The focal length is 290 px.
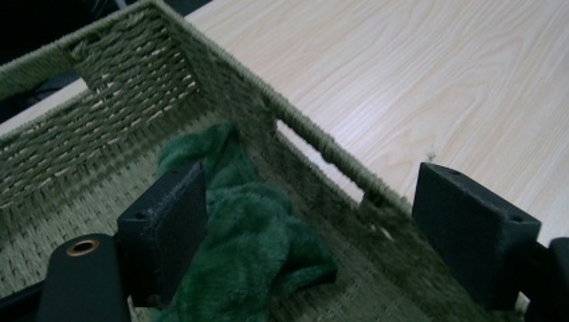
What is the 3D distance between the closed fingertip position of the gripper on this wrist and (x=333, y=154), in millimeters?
53

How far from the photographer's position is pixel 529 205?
9.99 inches

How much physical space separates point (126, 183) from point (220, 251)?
0.494 ft

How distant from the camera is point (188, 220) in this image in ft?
0.274

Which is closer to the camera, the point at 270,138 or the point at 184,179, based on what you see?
the point at 184,179

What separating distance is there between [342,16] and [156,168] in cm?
31.1

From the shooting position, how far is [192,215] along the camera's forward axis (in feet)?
0.283

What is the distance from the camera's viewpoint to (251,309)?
0.183m

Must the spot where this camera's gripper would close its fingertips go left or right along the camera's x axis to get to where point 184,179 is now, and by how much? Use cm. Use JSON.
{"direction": "left", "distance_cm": 3.9}

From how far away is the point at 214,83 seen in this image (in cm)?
26.4

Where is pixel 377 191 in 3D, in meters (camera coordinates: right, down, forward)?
(0.048, 0.015, 0.151)

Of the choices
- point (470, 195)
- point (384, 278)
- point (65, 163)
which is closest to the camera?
point (470, 195)

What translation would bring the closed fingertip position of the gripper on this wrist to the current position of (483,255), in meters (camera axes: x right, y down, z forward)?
(0.039, 0.016, -0.043)

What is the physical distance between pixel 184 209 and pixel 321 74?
0.979ft

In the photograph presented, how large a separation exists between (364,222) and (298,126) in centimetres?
7.8

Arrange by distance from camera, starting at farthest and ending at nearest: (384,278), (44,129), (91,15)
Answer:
(91,15) > (44,129) > (384,278)

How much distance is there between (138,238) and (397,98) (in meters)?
0.312

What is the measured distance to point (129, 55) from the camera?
0.847 ft

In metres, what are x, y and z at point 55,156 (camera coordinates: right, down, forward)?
(-0.218, -0.005, 0.275)

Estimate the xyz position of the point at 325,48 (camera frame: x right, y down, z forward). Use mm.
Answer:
(51, -142, 367)

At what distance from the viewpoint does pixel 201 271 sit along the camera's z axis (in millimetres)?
189

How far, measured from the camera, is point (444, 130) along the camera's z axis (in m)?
0.296

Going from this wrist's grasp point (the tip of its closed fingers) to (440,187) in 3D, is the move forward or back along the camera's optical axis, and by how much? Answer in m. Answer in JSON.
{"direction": "back", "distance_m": 0.026}

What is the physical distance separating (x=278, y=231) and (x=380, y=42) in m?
0.290

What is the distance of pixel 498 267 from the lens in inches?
2.65

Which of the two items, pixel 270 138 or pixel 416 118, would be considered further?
pixel 416 118

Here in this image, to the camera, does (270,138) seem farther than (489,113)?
No
